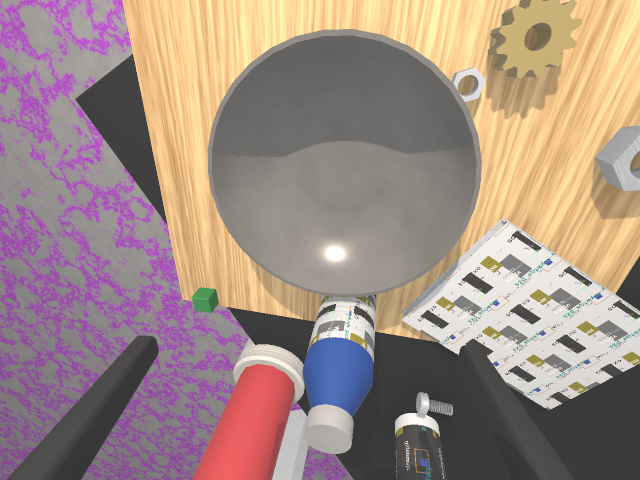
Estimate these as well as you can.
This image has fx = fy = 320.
**Question:** I need to know: is the bottle at pixel x=338, y=370 nearer the camera than the point at x=440, y=369 is? (Y/N)
**Answer:** Y

**Question:** If I drew a straight line from the bowl at pixel x=344, y=163 to the point at x=440, y=369, how long would it be?
**Answer:** approximately 25.2 centimeters

**Question:** Which is more close to camera, the bowl at pixel x=344, y=163 or the bolt at pixel x=431, y=405?
**Answer:** the bowl

**Question:** Which object lies further away from the lens, the book at pixel x=530, y=317 or the gear at pixel x=547, y=38?
**Answer:** the book

